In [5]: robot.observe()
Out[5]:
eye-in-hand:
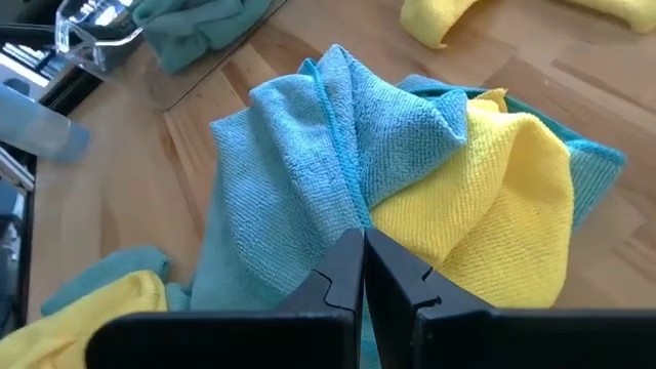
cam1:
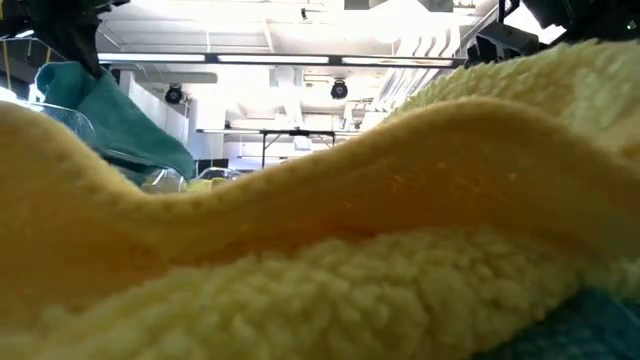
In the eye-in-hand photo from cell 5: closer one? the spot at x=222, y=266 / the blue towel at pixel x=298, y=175 The blue towel at pixel x=298, y=175 is closer.
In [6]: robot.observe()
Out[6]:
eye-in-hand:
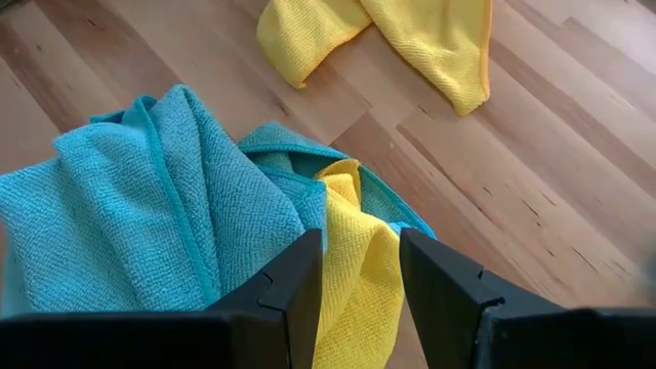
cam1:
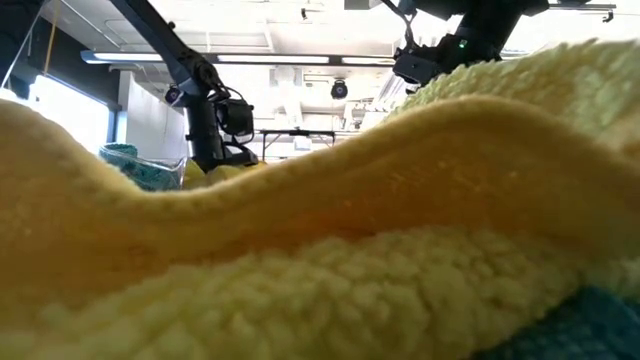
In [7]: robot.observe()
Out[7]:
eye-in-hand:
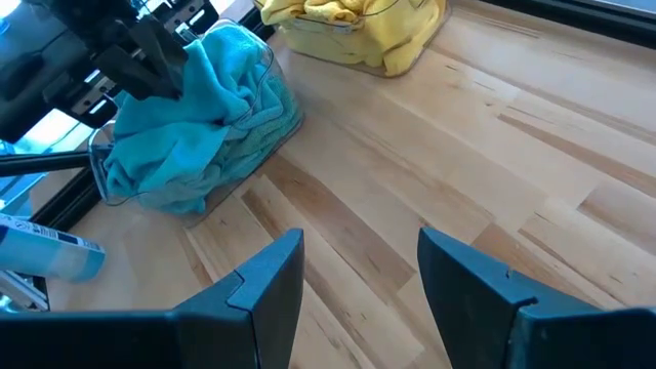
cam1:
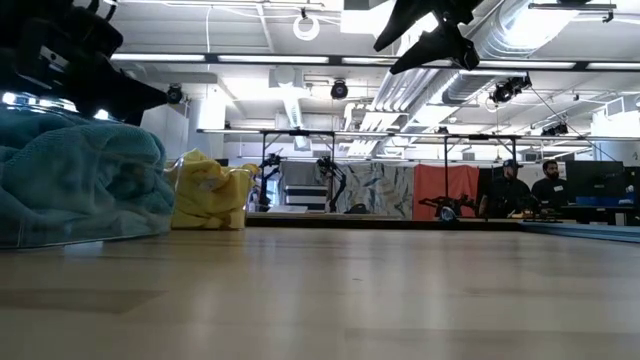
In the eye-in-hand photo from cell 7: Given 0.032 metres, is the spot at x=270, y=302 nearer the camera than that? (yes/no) No
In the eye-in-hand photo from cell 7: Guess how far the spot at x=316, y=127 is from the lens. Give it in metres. It's about 0.444 metres away.
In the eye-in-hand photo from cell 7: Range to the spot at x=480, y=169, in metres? Looks like 0.336 metres.
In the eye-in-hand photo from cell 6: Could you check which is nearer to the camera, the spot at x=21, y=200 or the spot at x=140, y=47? I'd say the spot at x=21, y=200.
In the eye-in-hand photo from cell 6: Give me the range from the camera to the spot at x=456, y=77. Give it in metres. 0.228 metres or so.
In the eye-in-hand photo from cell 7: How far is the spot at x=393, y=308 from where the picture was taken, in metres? About 0.308 metres.
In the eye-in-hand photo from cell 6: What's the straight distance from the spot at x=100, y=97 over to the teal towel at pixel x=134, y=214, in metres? About 0.141 metres apart.
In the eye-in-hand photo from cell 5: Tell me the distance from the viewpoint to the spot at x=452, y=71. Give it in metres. About 0.238 metres from the camera.
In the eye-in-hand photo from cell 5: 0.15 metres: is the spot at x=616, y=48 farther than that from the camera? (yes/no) Yes
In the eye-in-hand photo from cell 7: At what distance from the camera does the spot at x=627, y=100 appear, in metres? I'd estimate 0.312 metres.
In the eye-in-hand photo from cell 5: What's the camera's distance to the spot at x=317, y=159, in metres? Roughly 0.167 metres from the viewpoint.
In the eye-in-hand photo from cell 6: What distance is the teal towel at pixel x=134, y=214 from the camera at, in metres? It's about 0.152 metres away.
